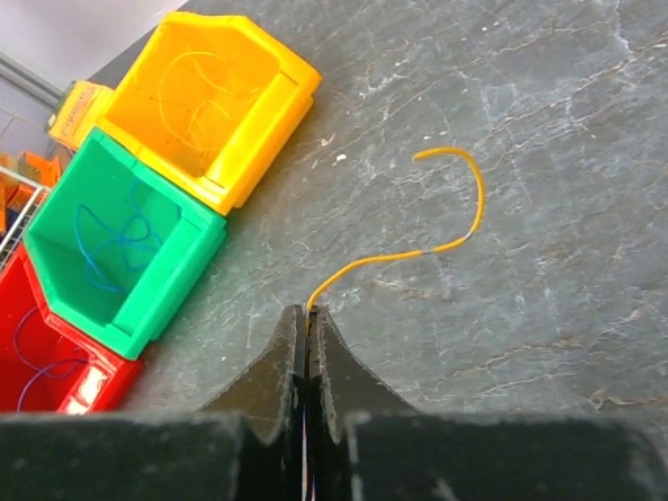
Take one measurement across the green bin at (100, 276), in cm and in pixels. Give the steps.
Actual size ≈ 11.8 cm
Edges: (68, 320), (163, 177)
Size in the image = sqrt((163 - 68)^2 + (320 - 177)^2) = 172 px
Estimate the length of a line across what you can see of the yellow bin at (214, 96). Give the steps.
Actual size ≈ 11.9 cm
Edges: (154, 168), (259, 27)
Size in the image = sqrt((259 - 154)^2 + (168 - 27)^2) = 176 px
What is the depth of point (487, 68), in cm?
29.5
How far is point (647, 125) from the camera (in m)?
0.224
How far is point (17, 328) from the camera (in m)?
0.469
